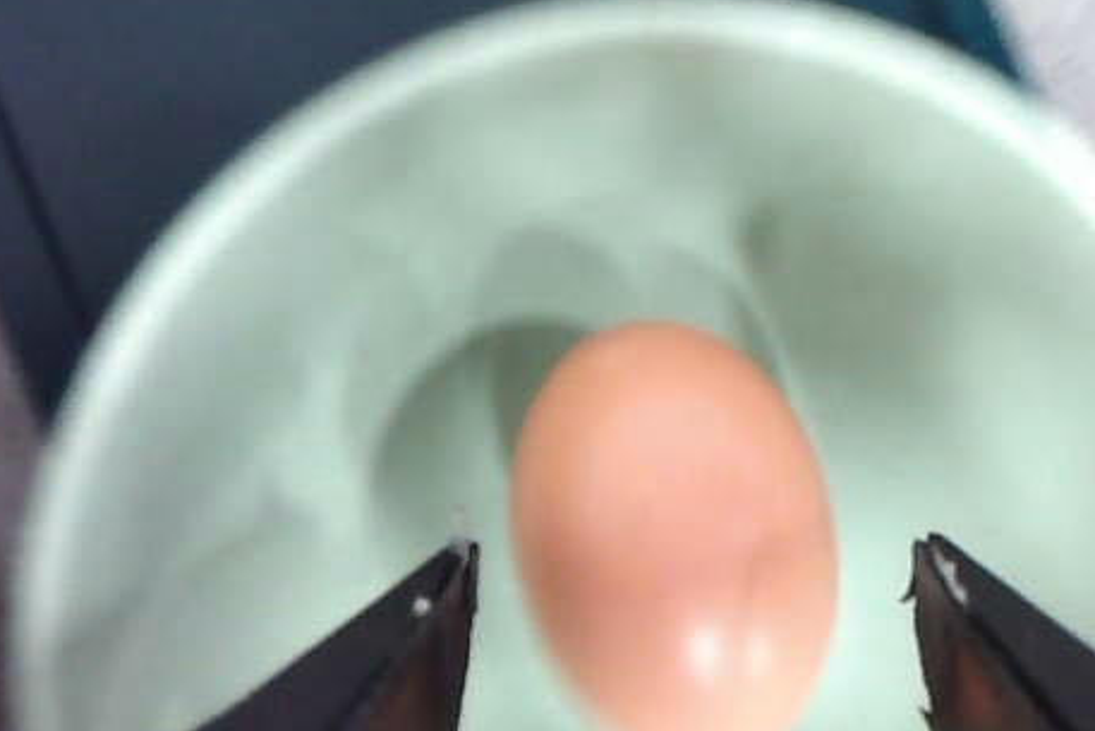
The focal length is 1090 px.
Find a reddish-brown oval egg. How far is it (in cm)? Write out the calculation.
Location: (676, 540)
Edges: (513, 550), (837, 550)
Apparent size = 837 - 513 = 324 px
Actual size ≈ 4.4 cm
Depth = focal length * actual size / apparent size = 1090 * 4.4 / 324 = 14.8 cm
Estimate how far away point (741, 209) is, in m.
0.160
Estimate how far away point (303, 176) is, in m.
0.120
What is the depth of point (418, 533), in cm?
16.7
